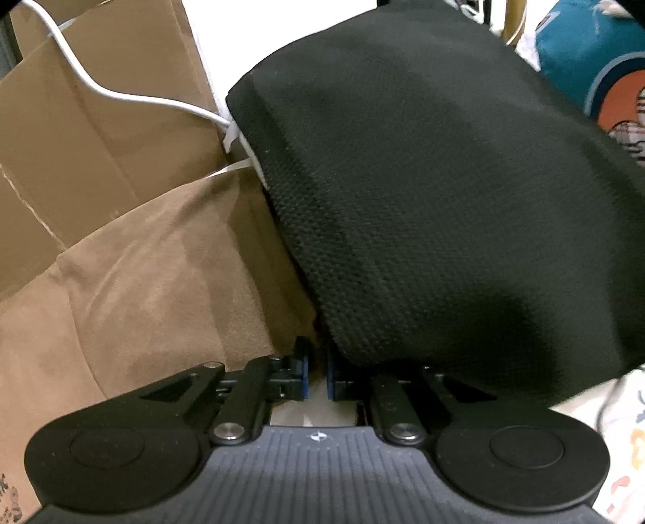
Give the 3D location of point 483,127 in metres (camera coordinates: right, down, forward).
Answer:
(0.069, -0.061, 0.102)

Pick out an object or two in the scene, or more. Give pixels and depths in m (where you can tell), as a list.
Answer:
- brown shirt [153, 282]: 0.186 m
- colourful cushion [604, 60]
- white cable [133, 98]
- black knitted garment [443, 181]: 0.097 m

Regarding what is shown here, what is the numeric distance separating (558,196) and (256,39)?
0.285m

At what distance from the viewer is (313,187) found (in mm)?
109

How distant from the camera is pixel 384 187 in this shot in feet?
0.331

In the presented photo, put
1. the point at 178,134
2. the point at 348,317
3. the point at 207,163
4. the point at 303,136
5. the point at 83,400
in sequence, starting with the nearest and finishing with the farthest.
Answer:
the point at 348,317 → the point at 303,136 → the point at 83,400 → the point at 178,134 → the point at 207,163

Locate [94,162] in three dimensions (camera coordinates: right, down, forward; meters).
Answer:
(-0.228, -0.112, 0.226)

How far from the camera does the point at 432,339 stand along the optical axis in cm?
9.0

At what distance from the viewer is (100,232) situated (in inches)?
8.33

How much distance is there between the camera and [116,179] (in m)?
0.253

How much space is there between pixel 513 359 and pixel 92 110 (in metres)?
0.346

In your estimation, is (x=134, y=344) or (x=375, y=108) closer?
(x=375, y=108)

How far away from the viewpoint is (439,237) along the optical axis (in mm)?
92

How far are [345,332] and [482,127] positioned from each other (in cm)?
10.0

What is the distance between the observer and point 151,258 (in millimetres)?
197

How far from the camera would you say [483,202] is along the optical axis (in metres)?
0.093

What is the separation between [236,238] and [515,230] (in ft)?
0.548

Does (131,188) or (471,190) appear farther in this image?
(131,188)
